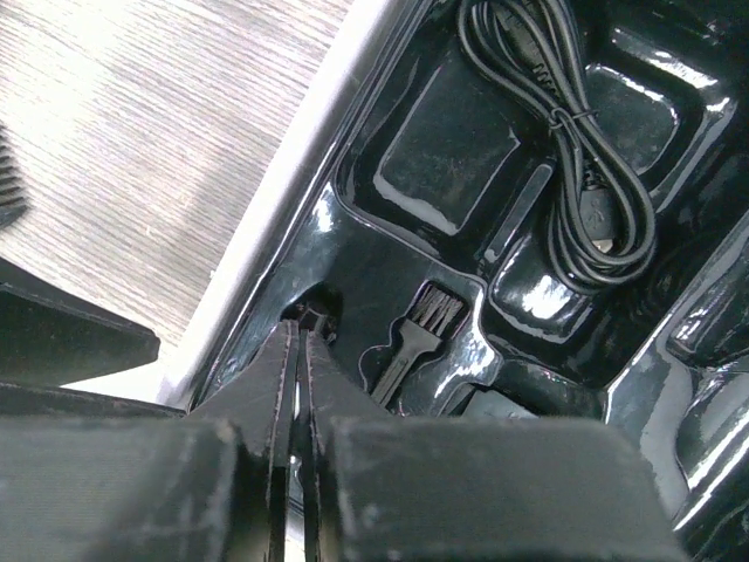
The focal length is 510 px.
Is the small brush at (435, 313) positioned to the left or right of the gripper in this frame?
right
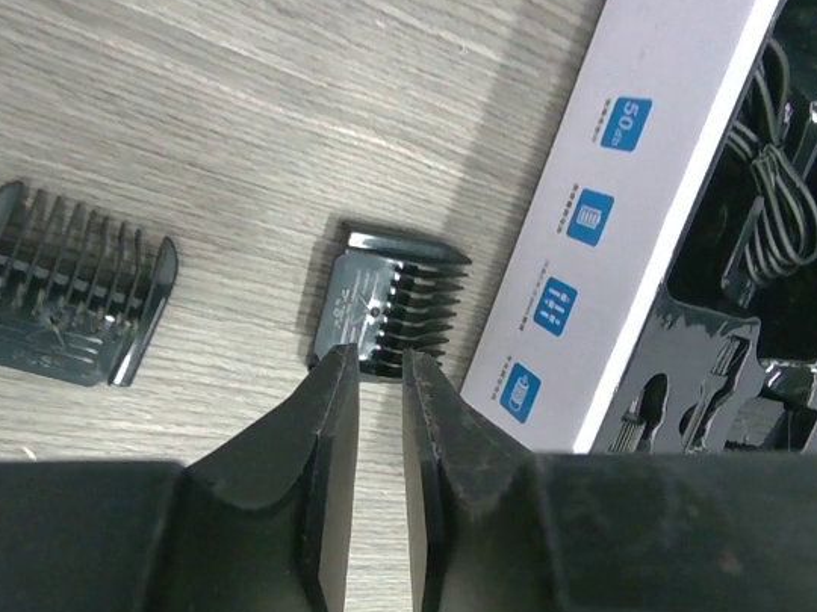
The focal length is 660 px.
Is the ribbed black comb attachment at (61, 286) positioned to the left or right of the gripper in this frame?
left
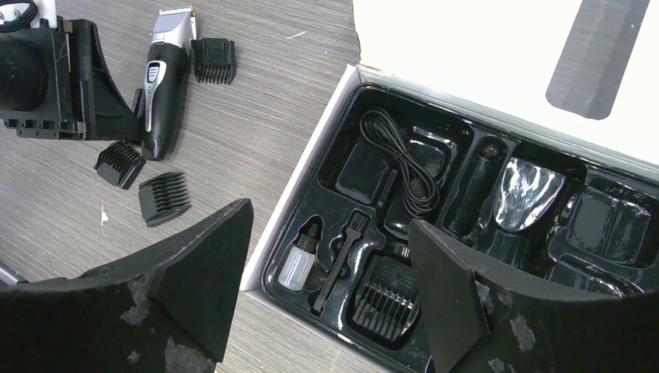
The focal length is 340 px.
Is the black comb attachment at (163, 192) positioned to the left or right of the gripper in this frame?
left
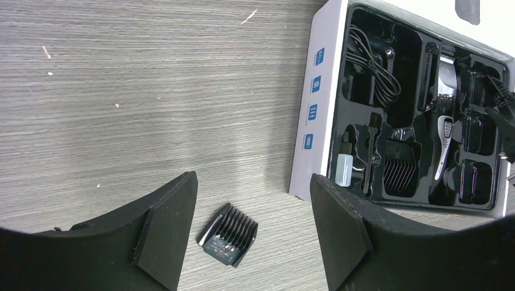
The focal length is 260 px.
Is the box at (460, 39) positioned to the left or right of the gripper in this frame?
right
